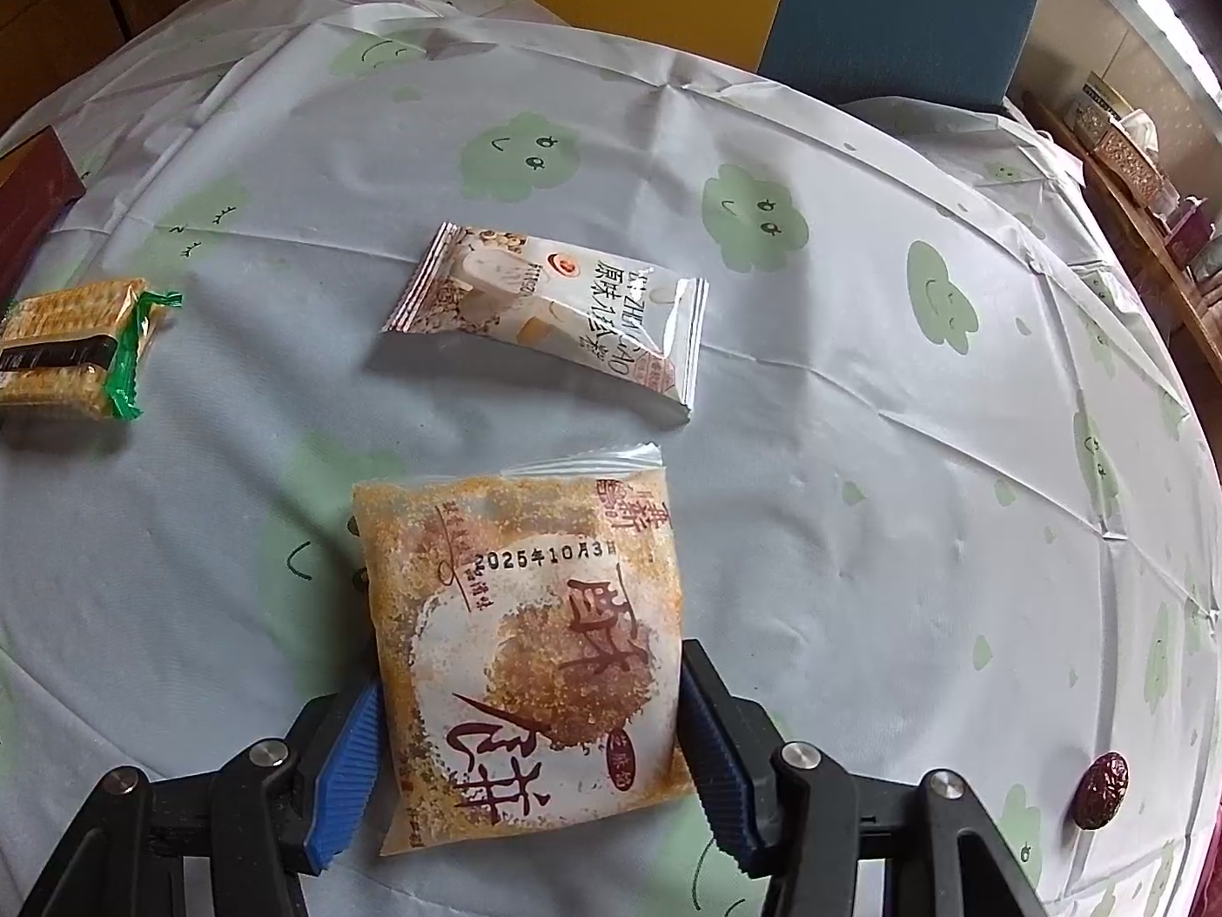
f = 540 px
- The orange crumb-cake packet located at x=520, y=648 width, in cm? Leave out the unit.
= 6.0
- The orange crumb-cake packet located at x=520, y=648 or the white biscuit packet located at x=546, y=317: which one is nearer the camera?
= orange crumb-cake packet
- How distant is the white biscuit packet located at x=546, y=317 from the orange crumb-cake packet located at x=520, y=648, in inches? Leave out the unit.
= 3.4
